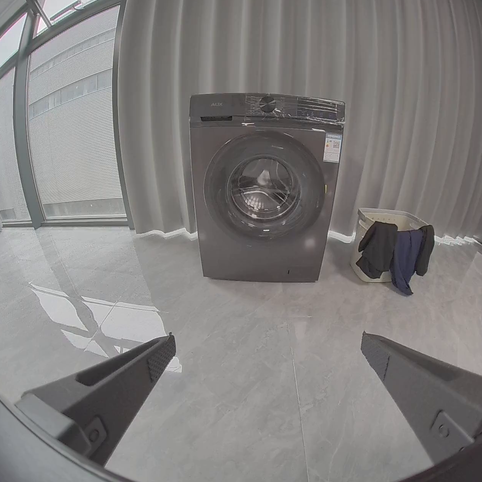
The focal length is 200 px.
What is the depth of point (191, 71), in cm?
96.3
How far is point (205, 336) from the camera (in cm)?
70.2
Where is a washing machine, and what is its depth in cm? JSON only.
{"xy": [265, 153], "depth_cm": 72.6}
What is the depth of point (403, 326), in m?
0.732
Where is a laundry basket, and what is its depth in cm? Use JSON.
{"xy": [405, 221], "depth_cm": 106.8}
